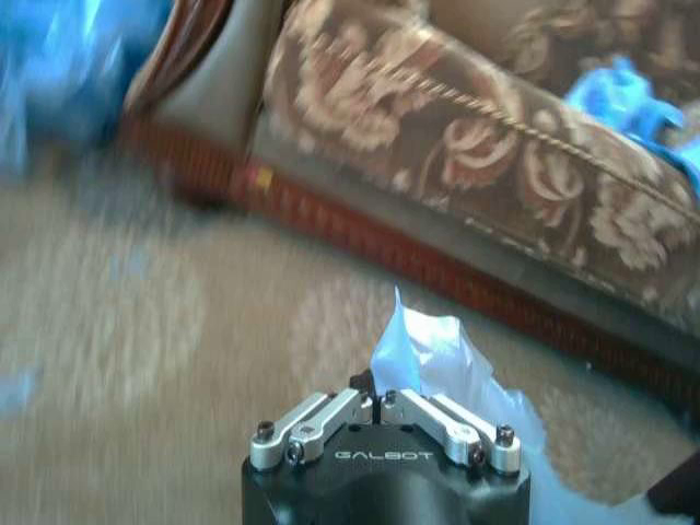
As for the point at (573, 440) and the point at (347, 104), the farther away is the point at (573, 440).
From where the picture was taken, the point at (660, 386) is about 975 millimeters away.
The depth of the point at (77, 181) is 778 millimeters.
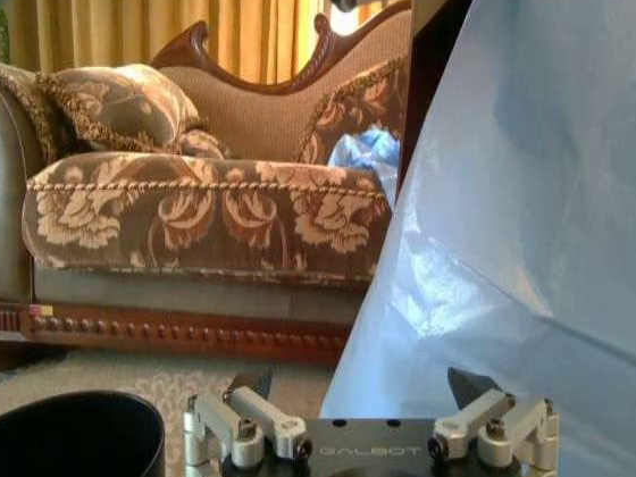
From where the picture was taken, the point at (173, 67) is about 1782 millimeters away.
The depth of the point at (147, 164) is 937 millimeters.
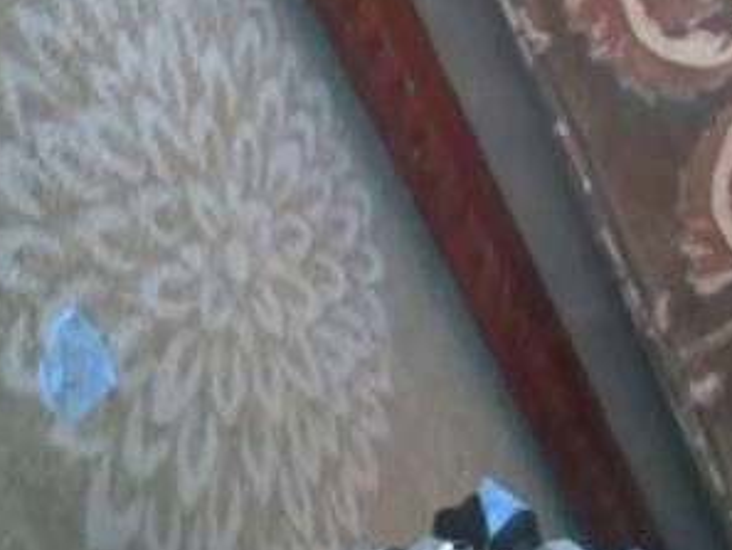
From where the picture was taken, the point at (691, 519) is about 907 millimeters away.
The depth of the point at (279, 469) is 697 millimeters.
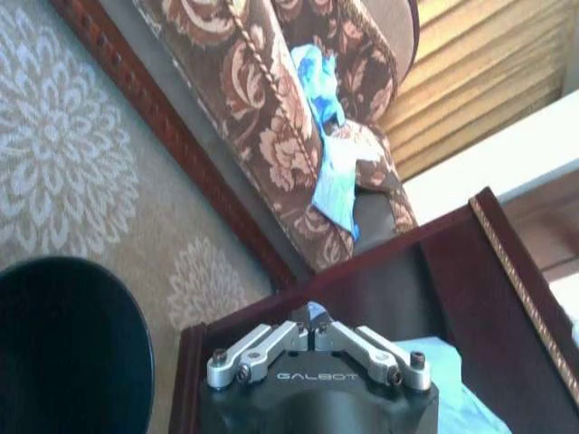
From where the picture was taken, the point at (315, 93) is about 1169 millimeters away.
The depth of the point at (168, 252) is 860 millimeters.
